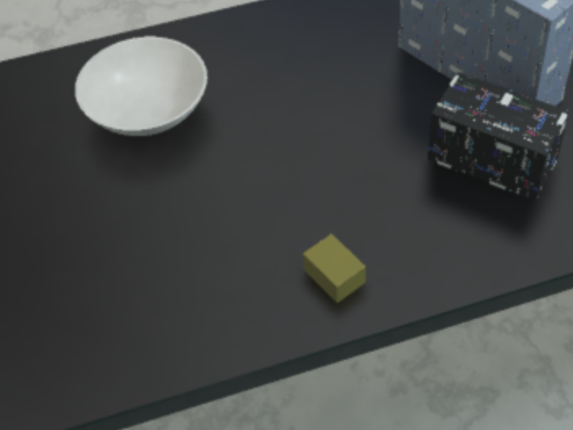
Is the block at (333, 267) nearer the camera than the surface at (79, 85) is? yes
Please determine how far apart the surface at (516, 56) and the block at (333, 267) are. about 304 mm
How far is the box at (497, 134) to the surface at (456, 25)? about 157 mm
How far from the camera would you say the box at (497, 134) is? about 1009 mm
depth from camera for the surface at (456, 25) about 1097 mm
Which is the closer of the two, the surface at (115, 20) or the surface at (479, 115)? the surface at (479, 115)
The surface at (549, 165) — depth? about 1041 mm
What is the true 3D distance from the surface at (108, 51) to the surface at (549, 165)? about 510 mm
